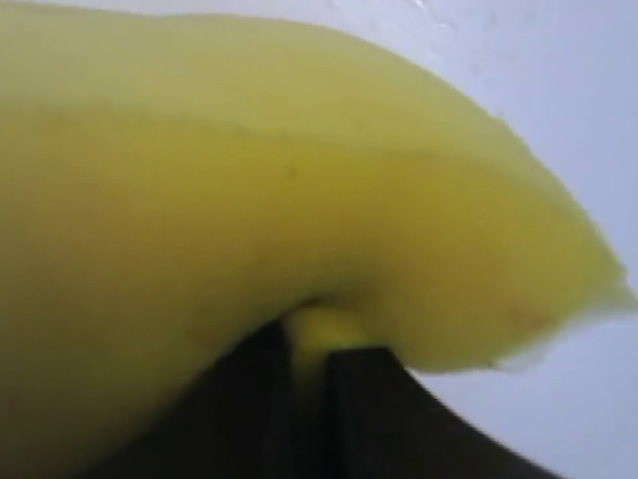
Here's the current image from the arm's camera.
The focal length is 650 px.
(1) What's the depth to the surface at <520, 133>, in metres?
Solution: 0.146 metres
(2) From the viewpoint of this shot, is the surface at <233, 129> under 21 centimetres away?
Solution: yes
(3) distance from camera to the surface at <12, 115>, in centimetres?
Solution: 10.8 centimetres
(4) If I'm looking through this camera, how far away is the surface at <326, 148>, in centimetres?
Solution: 12.0 centimetres
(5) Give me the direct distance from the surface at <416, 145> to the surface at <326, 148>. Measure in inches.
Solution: 0.8 inches
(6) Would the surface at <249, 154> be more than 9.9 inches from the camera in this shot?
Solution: no
